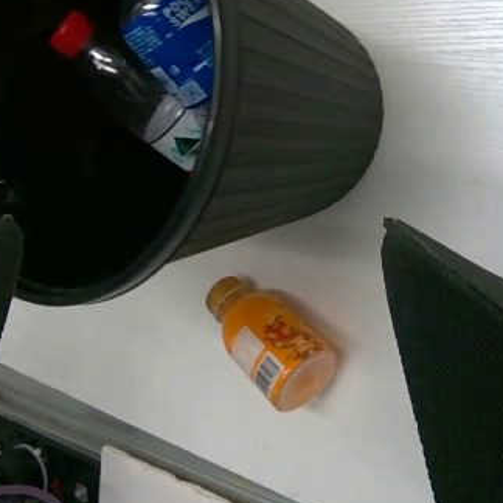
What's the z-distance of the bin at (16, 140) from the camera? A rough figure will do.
430 mm.
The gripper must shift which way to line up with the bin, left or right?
Left.
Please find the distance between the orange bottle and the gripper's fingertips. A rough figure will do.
345 mm.
